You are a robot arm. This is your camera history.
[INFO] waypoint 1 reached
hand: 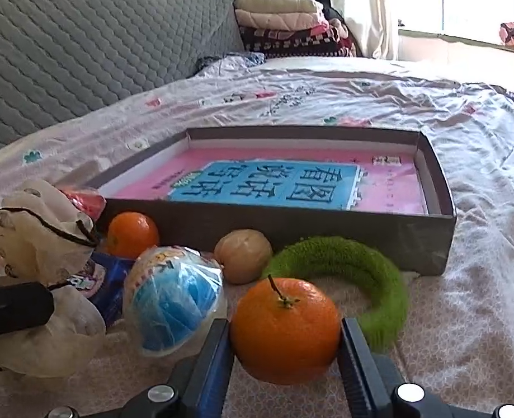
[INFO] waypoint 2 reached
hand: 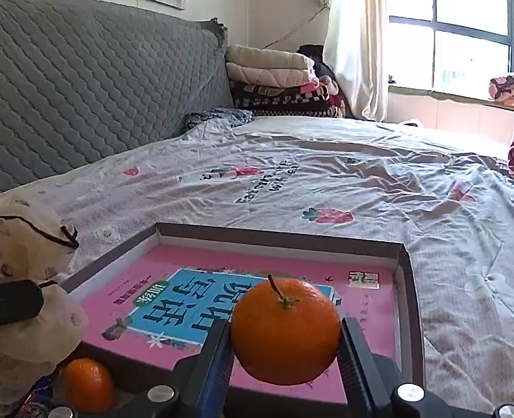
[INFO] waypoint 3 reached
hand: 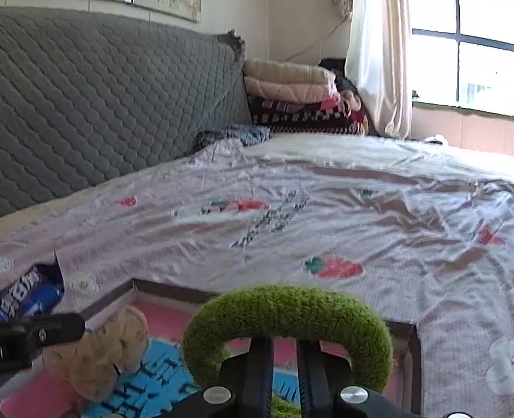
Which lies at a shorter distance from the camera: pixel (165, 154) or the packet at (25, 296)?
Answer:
The packet at (25, 296)
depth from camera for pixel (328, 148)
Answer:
Around 1305mm
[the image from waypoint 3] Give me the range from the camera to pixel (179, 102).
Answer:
Around 1332mm
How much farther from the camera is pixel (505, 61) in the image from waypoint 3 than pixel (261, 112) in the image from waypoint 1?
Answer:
1912mm
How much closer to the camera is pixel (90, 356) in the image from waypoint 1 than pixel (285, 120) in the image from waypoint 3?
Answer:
1787mm
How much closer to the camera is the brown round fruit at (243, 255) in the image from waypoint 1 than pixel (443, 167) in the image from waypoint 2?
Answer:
562mm
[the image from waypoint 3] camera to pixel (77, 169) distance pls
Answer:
Around 891mm
